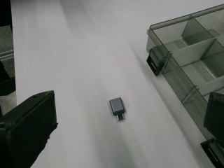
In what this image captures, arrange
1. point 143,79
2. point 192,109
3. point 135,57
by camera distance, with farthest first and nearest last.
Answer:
point 135,57 → point 143,79 → point 192,109

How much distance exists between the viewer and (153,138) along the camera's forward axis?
0.165 meters

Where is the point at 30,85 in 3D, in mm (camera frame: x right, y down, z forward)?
(-111, 1, 208)

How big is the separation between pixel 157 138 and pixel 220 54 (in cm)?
12.5

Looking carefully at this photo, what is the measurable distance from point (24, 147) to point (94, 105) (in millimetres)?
127

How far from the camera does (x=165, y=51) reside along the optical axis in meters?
0.173

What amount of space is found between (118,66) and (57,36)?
0.119 m

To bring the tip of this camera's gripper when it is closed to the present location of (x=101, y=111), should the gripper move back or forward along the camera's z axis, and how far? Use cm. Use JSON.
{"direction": "forward", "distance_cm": 7.1}

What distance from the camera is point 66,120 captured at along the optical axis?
181 mm

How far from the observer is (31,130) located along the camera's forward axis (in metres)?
0.066

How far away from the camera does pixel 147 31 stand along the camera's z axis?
196mm

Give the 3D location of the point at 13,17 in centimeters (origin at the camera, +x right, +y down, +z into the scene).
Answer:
(-18.4, -12.4, 28.5)

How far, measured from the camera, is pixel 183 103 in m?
0.177

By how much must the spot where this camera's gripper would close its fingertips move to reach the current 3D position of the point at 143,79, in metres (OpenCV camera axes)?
(0.031, -0.013, 0.091)

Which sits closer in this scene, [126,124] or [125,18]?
[126,124]

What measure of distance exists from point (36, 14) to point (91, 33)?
0.122 metres

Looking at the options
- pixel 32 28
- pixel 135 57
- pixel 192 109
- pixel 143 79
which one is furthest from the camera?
pixel 32 28

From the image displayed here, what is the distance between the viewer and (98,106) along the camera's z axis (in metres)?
0.188

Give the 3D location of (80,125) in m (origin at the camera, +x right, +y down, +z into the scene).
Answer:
(-0.037, 0.048, 0.177)

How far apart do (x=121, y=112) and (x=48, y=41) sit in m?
0.170

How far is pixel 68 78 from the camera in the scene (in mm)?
210

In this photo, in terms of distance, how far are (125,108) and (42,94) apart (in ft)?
0.383

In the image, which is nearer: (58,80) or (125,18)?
(58,80)

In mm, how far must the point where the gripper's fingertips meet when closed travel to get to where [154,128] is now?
81

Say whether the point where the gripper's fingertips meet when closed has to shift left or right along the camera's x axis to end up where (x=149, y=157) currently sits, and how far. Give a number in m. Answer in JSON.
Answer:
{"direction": "right", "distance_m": 0.028}

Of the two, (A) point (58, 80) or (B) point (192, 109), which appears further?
(A) point (58, 80)

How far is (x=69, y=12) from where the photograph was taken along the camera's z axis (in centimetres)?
28.5
